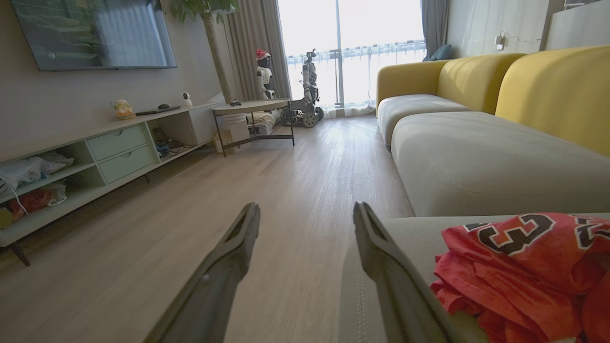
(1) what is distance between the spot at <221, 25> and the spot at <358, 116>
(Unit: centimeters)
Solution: 228.2cm.
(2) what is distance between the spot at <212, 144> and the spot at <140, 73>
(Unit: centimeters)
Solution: 97.7cm.
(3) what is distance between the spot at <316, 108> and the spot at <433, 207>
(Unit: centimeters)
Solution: 282.7cm.
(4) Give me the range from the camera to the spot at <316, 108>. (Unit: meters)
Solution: 3.356m.
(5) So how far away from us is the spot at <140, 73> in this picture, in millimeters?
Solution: 2047mm.
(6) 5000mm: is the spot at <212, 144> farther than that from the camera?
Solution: No.
